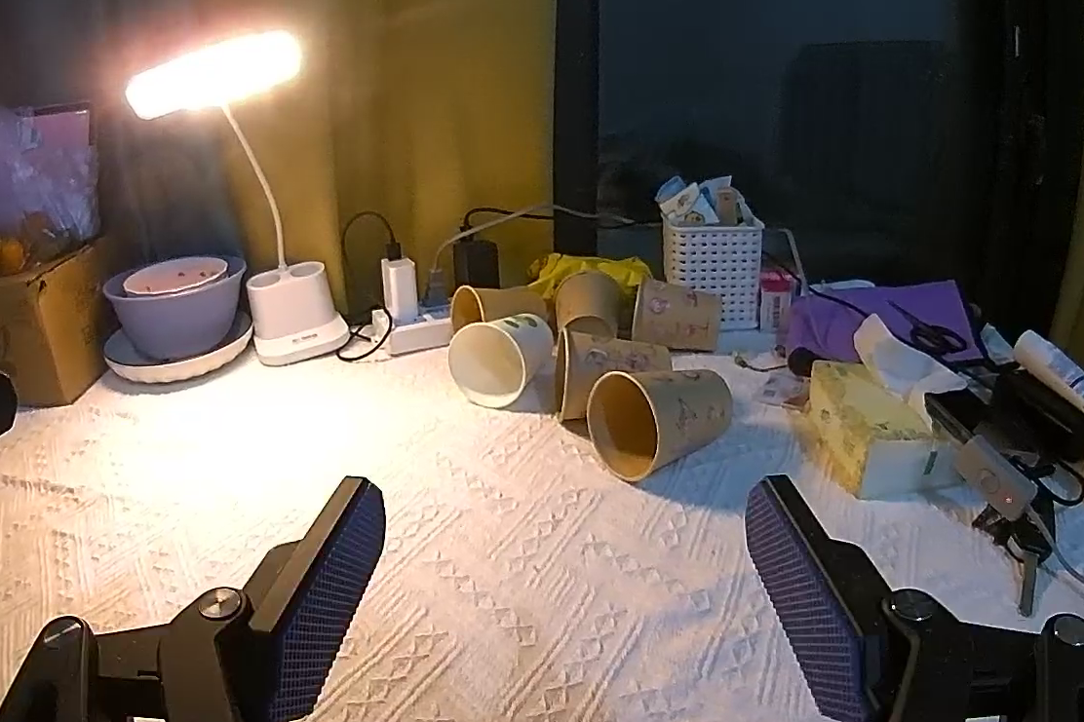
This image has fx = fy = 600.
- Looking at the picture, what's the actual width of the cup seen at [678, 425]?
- A grasp on the cup seen at [678, 425] requires a jaw opening of about 6.0 centimetres.
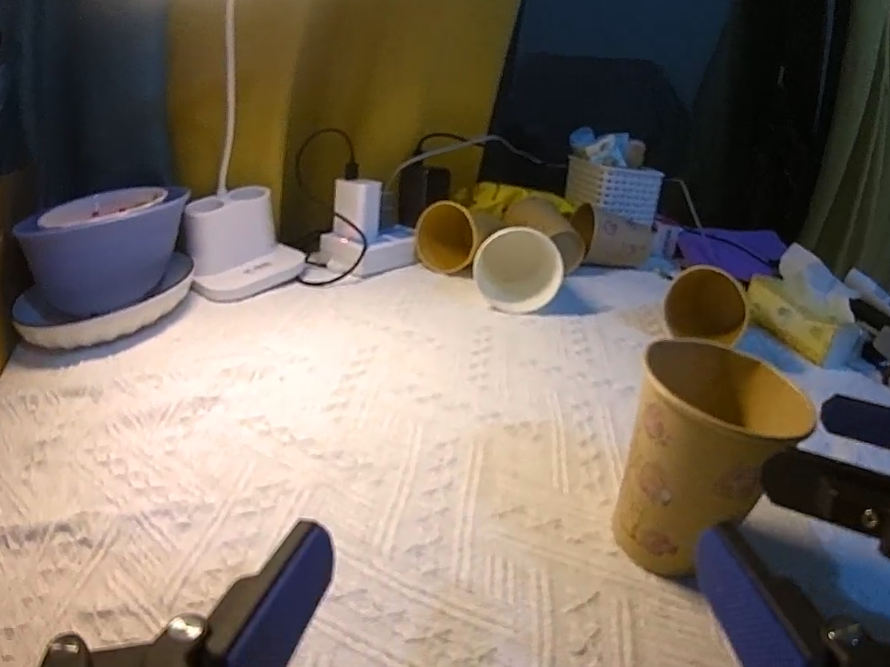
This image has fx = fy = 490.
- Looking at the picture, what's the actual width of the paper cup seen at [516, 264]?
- A grasp on the paper cup seen at [516, 264] requires a jaw opening of about 7.4 centimetres.
